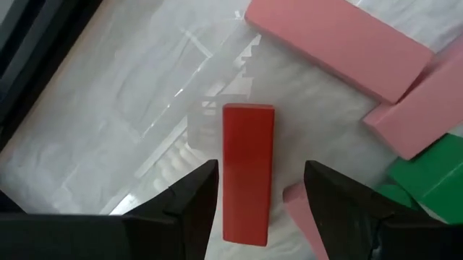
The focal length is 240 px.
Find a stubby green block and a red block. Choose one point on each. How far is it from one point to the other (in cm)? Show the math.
Stubby green block: pixel (428, 175), depth ≈ 9.8 cm
Red block: pixel (248, 118), depth ≈ 11.1 cm
Offset in the image plane ≈ 7.9 cm
Depth offset = 11.1 - 9.8 = 1.3 cm
Distance = √(offset in the image plane² + depth offset²) = √(7.9² + 1.3²) = 8.0 cm
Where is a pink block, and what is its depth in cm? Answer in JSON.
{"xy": [348, 40], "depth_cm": 9.6}
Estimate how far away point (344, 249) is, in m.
0.073
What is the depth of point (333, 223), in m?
0.079
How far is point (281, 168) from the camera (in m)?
0.131
